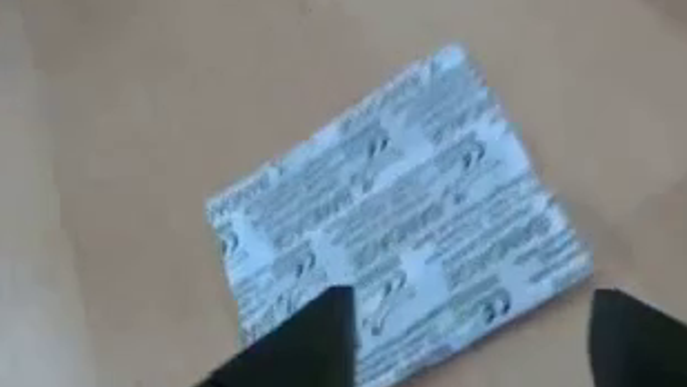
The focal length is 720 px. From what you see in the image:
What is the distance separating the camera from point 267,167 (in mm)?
222

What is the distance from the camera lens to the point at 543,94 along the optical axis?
0.179m

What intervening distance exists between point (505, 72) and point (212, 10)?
0.429ft

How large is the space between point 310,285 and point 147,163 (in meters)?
0.091

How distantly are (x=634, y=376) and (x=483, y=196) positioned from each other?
92 mm

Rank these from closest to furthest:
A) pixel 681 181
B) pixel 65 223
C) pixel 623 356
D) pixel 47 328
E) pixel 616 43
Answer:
pixel 623 356, pixel 681 181, pixel 616 43, pixel 47 328, pixel 65 223

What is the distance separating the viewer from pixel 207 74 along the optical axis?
25.9cm

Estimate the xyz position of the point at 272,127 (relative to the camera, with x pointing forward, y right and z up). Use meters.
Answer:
(0.229, -0.022, 0.020)

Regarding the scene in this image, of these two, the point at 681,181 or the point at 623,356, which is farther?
the point at 681,181

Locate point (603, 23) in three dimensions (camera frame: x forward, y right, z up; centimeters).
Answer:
(17.9, 6.6, 4.3)

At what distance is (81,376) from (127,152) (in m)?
0.080

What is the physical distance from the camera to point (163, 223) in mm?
237

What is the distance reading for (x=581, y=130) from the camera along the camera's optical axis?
0.169 metres

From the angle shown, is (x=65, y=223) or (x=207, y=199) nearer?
(x=207, y=199)

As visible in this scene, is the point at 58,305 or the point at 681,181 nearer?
the point at 681,181

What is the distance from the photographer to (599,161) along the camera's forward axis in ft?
0.535

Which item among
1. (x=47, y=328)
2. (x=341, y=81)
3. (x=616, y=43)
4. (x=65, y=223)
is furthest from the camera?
(x=65, y=223)

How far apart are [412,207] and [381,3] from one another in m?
0.076

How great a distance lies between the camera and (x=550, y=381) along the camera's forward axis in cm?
14.8

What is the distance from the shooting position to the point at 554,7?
0.189 m

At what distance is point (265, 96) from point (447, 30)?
6.5cm

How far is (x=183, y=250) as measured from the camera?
22.7cm

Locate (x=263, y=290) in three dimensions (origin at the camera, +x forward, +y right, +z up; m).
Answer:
(0.202, -0.021, -0.027)
